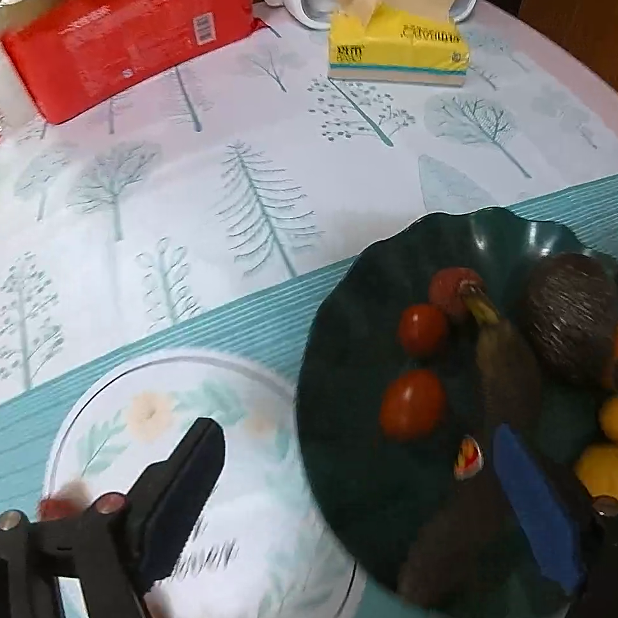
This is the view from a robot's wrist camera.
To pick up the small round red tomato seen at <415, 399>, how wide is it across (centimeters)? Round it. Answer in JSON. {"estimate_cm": 3}
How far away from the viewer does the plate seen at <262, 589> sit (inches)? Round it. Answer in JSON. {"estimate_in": 6}
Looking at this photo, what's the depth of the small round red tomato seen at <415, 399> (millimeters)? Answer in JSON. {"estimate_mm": 177}
